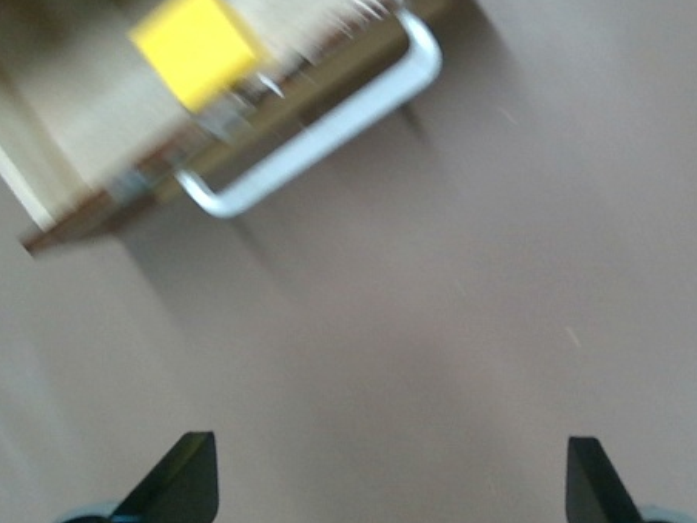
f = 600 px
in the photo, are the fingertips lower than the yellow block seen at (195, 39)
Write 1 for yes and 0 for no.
1.

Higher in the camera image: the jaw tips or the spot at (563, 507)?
The jaw tips.

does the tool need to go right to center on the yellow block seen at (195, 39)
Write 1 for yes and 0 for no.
0

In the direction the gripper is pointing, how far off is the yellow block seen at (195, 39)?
176 millimetres.

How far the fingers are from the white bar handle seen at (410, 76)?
220 millimetres.

